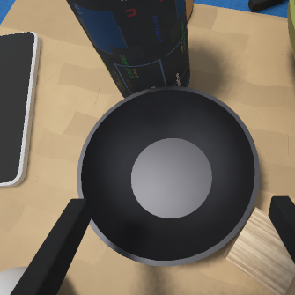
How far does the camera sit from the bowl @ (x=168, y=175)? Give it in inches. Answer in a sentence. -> The depth is 7.5 in.
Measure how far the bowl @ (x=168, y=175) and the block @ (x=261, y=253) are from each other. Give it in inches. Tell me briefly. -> Roughly 3.4 in in a straight line.
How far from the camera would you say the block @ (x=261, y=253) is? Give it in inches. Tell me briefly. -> Depth: 5.2 in.
